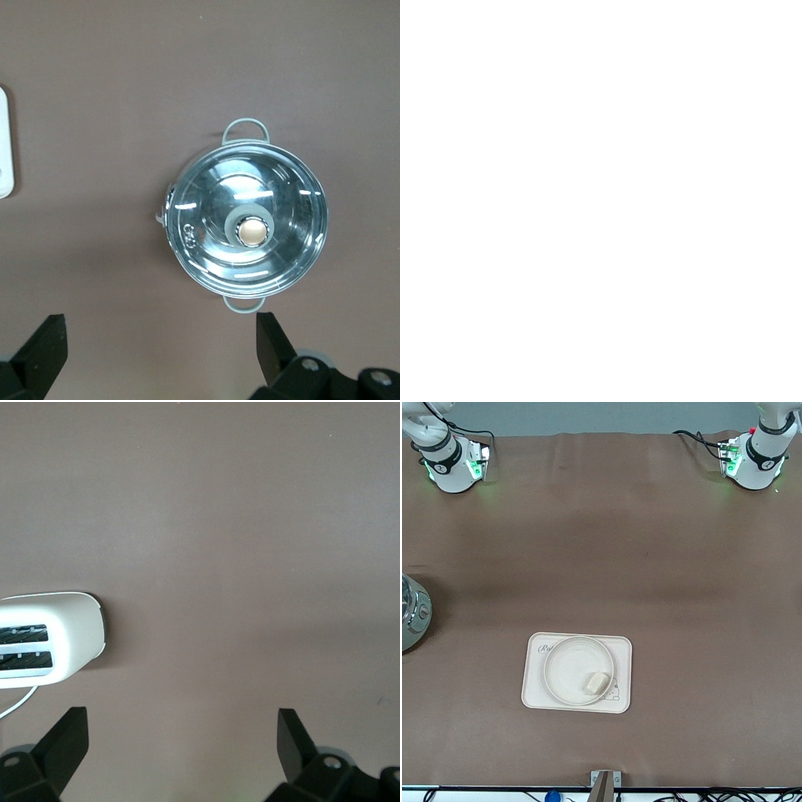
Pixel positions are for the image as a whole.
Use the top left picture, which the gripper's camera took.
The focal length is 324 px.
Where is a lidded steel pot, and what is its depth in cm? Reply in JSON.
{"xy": [247, 229], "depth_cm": 43.6}
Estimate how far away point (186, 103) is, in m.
0.59
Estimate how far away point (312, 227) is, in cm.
50.2
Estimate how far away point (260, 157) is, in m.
0.51
